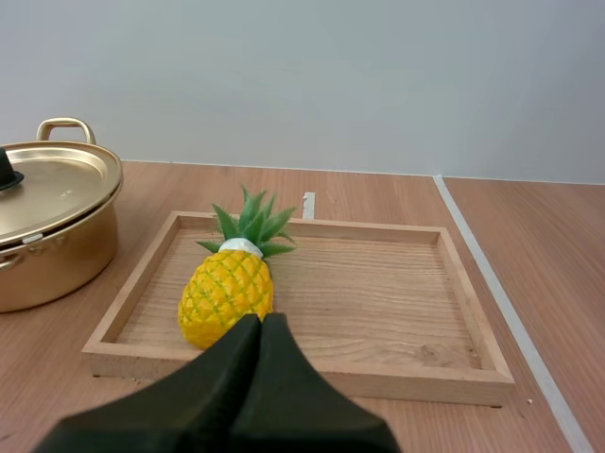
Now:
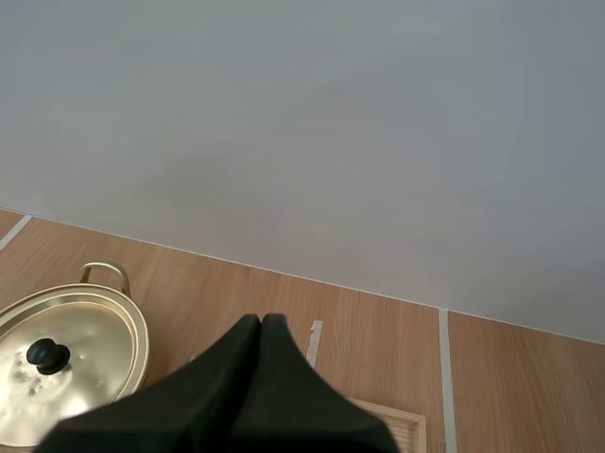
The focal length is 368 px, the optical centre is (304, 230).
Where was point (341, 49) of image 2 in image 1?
out of view
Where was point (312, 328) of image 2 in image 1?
[304, 197]
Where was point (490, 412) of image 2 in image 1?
[512, 235]
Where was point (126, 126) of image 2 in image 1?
out of view
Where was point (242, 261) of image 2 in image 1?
[220, 161]
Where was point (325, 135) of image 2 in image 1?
out of view
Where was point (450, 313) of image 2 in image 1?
[445, 178]
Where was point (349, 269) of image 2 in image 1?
[333, 138]
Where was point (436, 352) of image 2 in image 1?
[440, 202]
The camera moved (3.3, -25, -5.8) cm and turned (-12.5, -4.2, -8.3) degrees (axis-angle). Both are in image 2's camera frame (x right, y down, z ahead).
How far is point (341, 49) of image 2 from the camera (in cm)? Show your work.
Same point in image 1: out of view, so can't triangulate
Depth ≈ 25.8 cm
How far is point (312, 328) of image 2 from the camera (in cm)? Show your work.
Same point in image 1: (304, 197)
Lens distortion: small
Corrected for the turn = (304, 197) rotated by (12.5, 4.2, 8.3) degrees = (343, 115)
Shift in y = 115 - 328 = -213 px
Pixels from centre = 115 - 230 = -115 px
Depth = (focal length · move down - pixels from centre · move ahead) / shift = (368 · (-25) - (-115) · (-5.8)) / (-213) = (-9200 - 667) / (-213) = -9867 / (-213) = 46.3 cm
